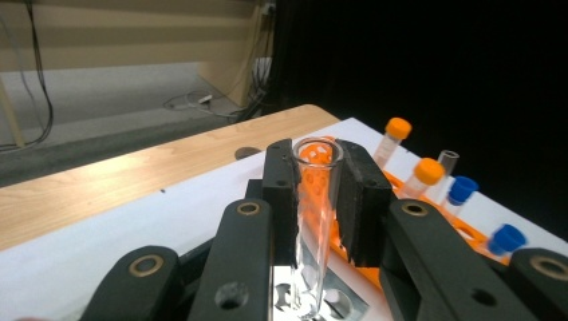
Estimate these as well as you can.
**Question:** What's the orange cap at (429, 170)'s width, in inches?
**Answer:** 0.8

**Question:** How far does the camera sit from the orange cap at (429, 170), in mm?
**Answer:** 227

